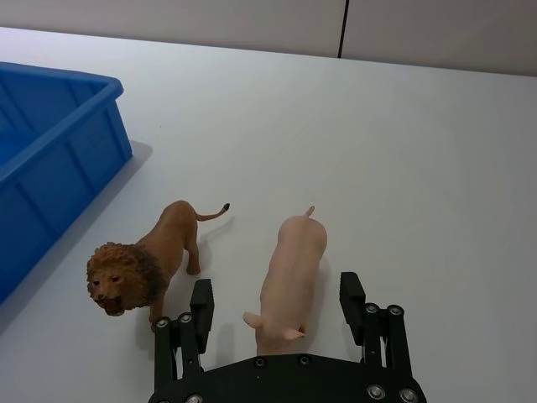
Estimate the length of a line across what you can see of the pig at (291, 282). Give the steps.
Real span ≈ 2.7 cm
Edge pixels: (267, 273), (314, 292)
Span in the image = √((314 - 267)² + (292 - 273)²) = 51 px
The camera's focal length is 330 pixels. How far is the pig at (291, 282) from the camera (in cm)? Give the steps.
Depth = focal length · real span / span in the image = 330 · 2.7 / 51 = 17.5 cm
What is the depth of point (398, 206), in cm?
26.7
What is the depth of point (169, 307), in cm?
20.8
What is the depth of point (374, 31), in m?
0.446
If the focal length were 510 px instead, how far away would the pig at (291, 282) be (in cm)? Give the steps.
Depth = focal length · real span / span in the image = 510 · 2.7 / 51 = 27.0 cm
